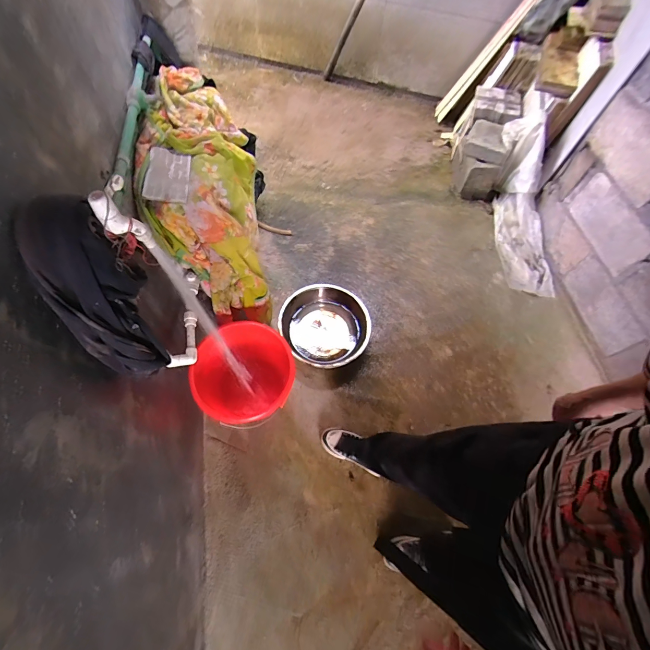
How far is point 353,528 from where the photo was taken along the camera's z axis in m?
1.100

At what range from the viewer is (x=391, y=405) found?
128.0 centimetres

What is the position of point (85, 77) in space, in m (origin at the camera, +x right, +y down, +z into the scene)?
(-0.472, -0.487, 0.661)

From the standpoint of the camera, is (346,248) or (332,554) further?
(346,248)

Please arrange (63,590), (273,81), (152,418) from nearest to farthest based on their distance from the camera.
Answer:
(63,590)
(152,418)
(273,81)

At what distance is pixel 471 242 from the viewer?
160.4cm

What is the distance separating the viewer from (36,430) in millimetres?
424

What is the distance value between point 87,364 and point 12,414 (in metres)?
0.168

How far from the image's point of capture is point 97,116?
0.691 metres

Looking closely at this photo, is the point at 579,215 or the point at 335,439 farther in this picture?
the point at 579,215

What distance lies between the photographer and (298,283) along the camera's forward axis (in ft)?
4.894

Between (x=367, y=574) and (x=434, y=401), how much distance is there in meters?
0.617

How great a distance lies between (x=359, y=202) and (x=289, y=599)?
1674mm

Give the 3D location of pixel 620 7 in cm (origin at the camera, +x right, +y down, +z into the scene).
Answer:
(98.9, -106.2, 112.2)

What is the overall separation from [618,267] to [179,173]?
1.492 metres

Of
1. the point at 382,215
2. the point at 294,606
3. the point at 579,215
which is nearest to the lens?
the point at 294,606

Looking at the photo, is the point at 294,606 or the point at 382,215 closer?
the point at 294,606

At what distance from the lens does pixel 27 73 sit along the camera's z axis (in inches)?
18.60

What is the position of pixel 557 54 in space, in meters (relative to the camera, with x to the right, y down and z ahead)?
(0.976, -1.136, 1.409)

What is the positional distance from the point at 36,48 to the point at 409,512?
1412 millimetres

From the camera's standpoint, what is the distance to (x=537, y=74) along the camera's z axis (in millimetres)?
1474

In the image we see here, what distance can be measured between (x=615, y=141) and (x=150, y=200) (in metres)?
1.485

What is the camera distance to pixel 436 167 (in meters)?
1.885
